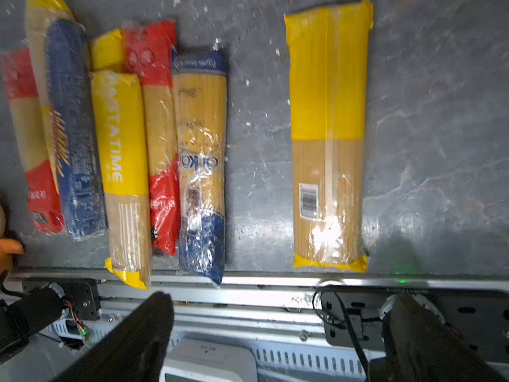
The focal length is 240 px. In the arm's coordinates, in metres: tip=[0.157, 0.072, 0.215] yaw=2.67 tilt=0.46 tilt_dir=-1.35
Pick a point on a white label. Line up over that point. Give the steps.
White label: pixel (307, 189)
Going straight down, the gripper lands at: (329, 195)
Gap right in the image ≈ -0.025 m
Gap up in the image ≈ 0.004 m
Image right, in the arm's axes = (cos(yaw), sin(yaw)) = (cos(2.67), sin(2.67)) = (-0.891, 0.454)
Image up, in the arm's axes = (-sin(yaw), cos(yaw)) = (-0.454, -0.891)
Move = gap right × image right + gap up × image up = -0.025 × (-0.891, 0.454) + 0.004 × (-0.454, -0.891) = (0.020, -0.015) m
New position = tip + move = (0.157, 0.072) + (0.020, -0.015) = (0.177, 0.057) m
Distance to move = √(0.020² + (-0.015)²) = 0.025 m
Already lined up (within 0.02 m)? 0.025 ≥ 0.02, so no
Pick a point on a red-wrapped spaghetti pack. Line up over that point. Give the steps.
Red-wrapped spaghetti pack: pixel (148, 42)
Going straight down, the gripper lands at: (329, 195)
Gap right in the image ≈ -0.225 m
Gap up in the image ≈ 0.169 m
Image right, in the arm's axes = (cos(yaw), sin(yaw)) = (cos(2.67), sin(2.67)) = (-0.891, 0.454)
Image up, in the arm's axes = (-sin(yaw), cos(yaw)) = (-0.454, -0.891)
Move = gap right × image right + gap up × image up = -0.225 × (-0.891, 0.454) + 0.169 × (-0.454, -0.891) = (0.124, -0.253) m
New position = tip + move = (0.157, 0.072) + (0.124, -0.253) = (0.281, -0.181) m
Distance to move = √(0.124² + (-0.253)²) = 0.282 m
Already lined up (within 0.02 m)? 0.282 ≥ 0.02, so no
